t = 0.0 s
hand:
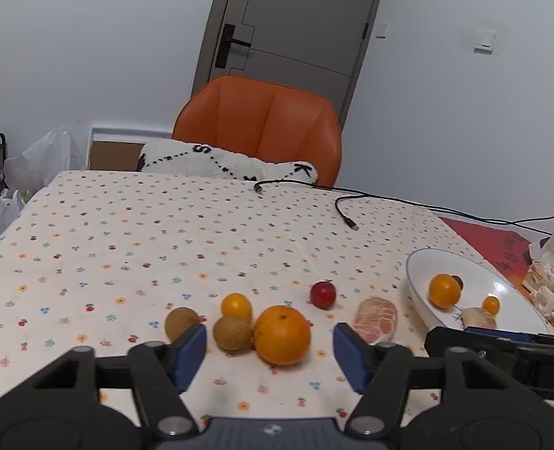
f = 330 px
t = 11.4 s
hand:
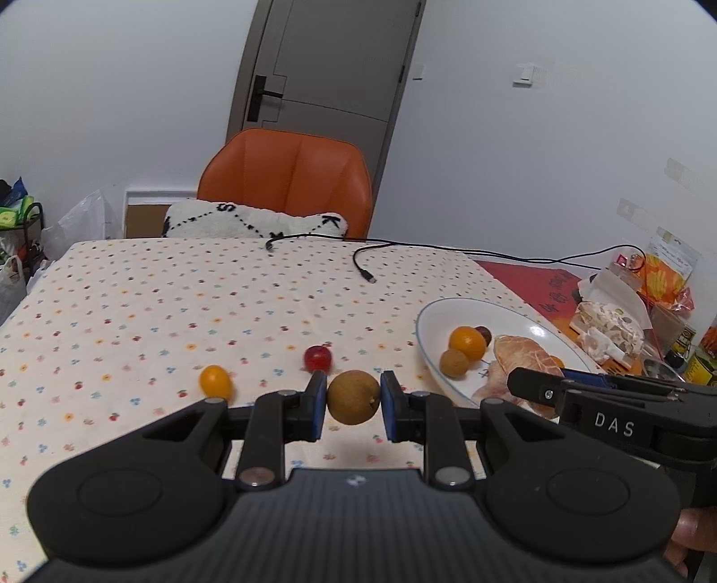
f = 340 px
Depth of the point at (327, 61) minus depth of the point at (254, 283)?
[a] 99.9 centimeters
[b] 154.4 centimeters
a
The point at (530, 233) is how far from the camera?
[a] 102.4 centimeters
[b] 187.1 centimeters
a
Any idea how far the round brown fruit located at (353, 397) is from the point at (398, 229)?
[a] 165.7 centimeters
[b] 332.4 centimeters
a
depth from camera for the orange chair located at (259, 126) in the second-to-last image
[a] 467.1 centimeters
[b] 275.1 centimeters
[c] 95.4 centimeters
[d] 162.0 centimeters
c
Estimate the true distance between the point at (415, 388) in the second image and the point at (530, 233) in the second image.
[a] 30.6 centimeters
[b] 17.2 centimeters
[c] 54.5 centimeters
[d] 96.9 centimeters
d
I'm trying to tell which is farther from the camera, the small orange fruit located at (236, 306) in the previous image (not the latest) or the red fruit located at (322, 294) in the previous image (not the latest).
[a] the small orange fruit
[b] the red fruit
b
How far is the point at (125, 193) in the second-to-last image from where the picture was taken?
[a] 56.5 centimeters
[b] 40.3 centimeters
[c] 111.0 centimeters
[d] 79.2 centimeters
b
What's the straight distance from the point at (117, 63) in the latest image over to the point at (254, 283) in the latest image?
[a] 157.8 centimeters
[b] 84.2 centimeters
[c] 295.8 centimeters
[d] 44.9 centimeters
a
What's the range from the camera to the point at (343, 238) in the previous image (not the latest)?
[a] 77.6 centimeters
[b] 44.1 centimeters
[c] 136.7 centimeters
b
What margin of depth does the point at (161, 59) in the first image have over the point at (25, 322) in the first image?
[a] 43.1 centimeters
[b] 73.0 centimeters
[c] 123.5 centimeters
c
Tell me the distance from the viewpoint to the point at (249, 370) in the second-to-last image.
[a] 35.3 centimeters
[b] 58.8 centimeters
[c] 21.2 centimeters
c
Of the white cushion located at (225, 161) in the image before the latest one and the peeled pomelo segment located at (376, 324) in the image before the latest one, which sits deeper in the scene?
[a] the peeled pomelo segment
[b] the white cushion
b
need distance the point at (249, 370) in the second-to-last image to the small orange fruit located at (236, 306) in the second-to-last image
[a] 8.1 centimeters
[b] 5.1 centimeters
b
